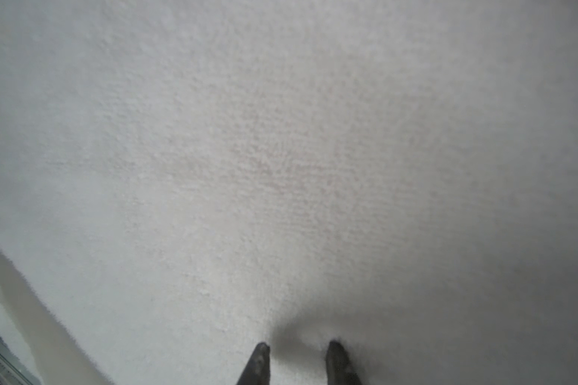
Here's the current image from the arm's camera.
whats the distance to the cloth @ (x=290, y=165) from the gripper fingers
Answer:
6.5cm.
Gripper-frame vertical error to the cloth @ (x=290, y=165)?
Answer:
Up 6.4cm.
